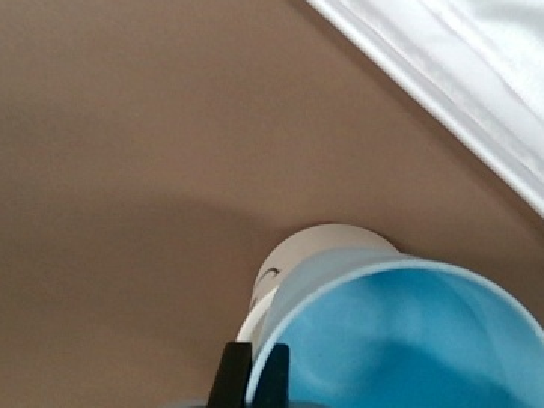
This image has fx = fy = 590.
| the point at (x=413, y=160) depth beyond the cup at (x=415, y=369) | 10.0 cm |
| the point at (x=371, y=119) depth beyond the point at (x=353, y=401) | 8.7 cm |
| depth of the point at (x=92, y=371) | 33.0 cm |
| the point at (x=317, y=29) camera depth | 29.1 cm |
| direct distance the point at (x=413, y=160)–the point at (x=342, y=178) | 3.8 cm |
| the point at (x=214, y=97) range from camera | 29.9 cm |
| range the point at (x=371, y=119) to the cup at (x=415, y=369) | 13.9 cm |
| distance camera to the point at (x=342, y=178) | 30.5 cm |
